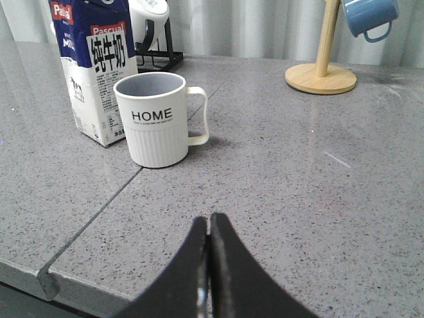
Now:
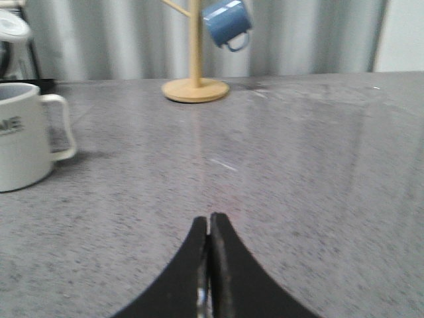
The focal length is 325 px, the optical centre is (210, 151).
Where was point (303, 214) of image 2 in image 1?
out of view
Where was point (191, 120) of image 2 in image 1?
[314, 115]
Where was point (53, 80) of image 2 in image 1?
[181, 54]
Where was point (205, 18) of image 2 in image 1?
[344, 4]
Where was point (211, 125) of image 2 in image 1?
[335, 125]
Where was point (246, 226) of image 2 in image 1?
[374, 253]
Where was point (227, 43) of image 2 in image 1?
[366, 33]
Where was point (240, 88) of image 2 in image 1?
[370, 80]
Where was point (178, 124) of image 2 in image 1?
[300, 119]
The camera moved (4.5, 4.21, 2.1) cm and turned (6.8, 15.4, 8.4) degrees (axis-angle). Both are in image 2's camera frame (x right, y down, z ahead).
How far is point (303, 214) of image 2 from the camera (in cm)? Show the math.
Match in image 1: out of view, so can't triangulate
Depth ≈ 29.1 cm
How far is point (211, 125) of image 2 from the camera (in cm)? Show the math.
Match in image 1: (335, 125)
Lens distortion: small
Corrected for the turn = (335, 125) rotated by (-6.8, -15.4, -8.4) degrees = (240, 153)
Disparity in x = 240 - 211 = 29 px
Pixels from centre = 240 - 210 = 30 px
Depth = (focal length × move right - pixels from centre × move ahead) / disparity = (325 × 4.5 - 30 × 2.1) / 29 = (1462.5 - 63) / 29 = 1399.5 / 29 = 48.3 cm
